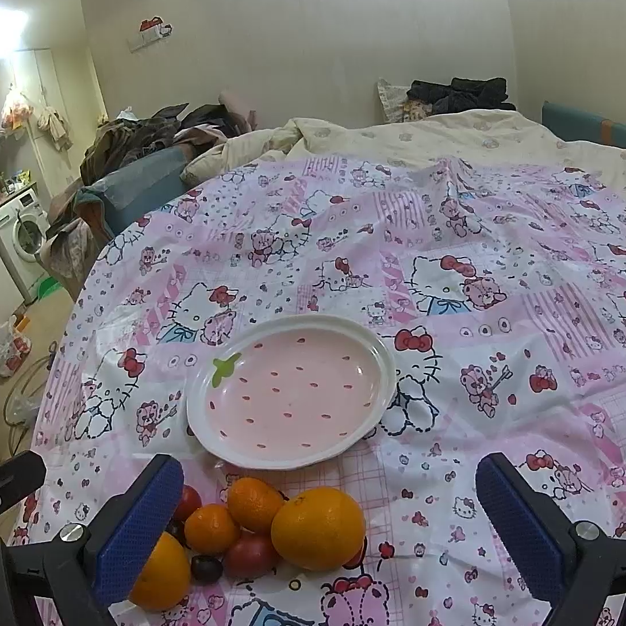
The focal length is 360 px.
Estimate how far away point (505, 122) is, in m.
0.962
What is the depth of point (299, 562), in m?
0.199
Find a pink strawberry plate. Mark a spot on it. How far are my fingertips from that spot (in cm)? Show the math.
Where the fingertips would meet: at (332, 454), depth ≈ 12.9 cm
Pink strawberry plate: at (298, 387), depth ≈ 35.3 cm
Ahead = object depth − fingertip depth = 35.3 − 12.9 = 22.4 cm
Right of the fingertips ≈ -3.3 cm
Down from the fingertips ≈ -0.6 cm
Total distance = √(ahead² + right² + down²) = √(22.4² + (-3.3)² + (-0.6)²) = 22.6 cm
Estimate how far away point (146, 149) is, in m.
0.737
